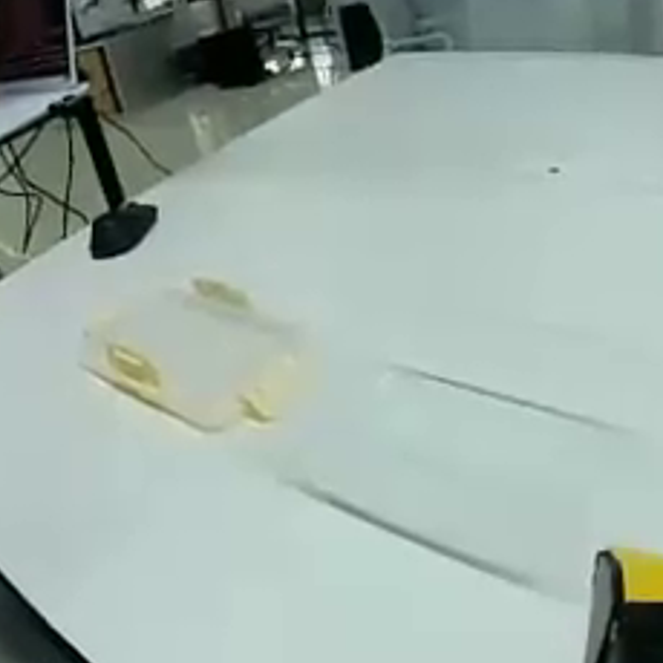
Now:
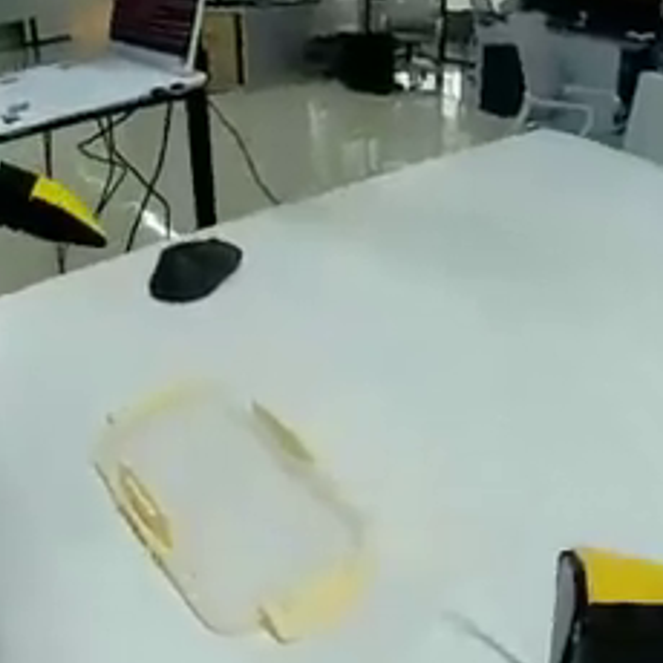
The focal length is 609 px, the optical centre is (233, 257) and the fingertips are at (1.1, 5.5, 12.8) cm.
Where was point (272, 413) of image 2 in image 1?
[210, 279]
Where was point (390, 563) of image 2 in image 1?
[332, 350]
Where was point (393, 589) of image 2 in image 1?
[340, 363]
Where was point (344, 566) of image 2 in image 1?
[296, 361]
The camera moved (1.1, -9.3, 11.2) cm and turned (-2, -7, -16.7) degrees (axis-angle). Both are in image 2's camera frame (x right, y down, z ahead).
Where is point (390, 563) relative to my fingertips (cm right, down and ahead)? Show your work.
Same point in image 1: (332, 350)
Lens distortion: too large to triangulate
Depth ≈ 29.3 cm
Right of the camera ≈ 8.5 cm
Down from the camera ≈ 16.6 cm
Offset = (right, down, depth) − fingertips = (8.5, 16.6, 29.3) − (1.1, 5.5, 12.8) = (7.4, 11.1, 16.5) cm
Would closing now pinch that exact spot? no
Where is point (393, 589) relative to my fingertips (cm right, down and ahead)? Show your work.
Same point in image 1: (340, 363)
Lens distortion: too large to triangulate
Depth ≈ 27.8 cm
Right of the camera ≈ 8.4 cm
Down from the camera ≈ 17.4 cm
Offset = (right, down, depth) − fingertips = (8.4, 17.4, 27.8) − (1.1, 5.5, 12.8) = (7.3, 11.9, 15.0) cm
Would closing now pinch that exact spot? no
